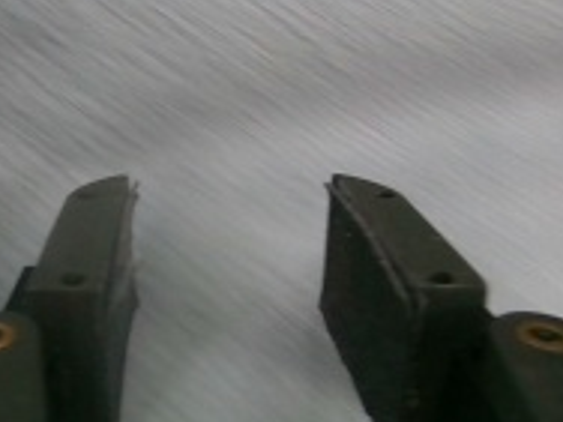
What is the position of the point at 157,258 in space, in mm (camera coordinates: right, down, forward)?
(-29, 11, 148)

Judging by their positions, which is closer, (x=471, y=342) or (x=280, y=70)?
(x=471, y=342)

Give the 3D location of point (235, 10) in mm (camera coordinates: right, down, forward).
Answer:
(-13, -54, 174)

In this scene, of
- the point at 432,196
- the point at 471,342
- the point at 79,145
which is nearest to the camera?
the point at 471,342

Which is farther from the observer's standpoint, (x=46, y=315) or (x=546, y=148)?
(x=546, y=148)

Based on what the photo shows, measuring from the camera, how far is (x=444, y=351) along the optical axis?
8.1cm

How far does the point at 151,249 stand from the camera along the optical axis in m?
0.148

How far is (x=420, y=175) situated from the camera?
185 millimetres

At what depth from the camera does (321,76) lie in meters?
0.182

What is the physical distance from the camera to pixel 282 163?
0.170 meters

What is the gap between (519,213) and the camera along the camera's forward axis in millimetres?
190

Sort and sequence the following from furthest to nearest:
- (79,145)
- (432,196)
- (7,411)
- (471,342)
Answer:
(432,196), (79,145), (471,342), (7,411)

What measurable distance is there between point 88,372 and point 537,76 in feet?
0.597

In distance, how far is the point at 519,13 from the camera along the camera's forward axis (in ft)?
0.713

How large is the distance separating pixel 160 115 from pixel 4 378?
0.107 meters

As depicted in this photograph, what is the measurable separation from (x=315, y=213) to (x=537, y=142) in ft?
0.254

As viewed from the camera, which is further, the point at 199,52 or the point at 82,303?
the point at 199,52

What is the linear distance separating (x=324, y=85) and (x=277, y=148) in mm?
25

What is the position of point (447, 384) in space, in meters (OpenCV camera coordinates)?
(0.019, 0.021, 0.083)

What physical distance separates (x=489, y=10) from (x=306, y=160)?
0.085 metres

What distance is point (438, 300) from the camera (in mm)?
79

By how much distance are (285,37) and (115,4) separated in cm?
4.7

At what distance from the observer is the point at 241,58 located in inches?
6.77
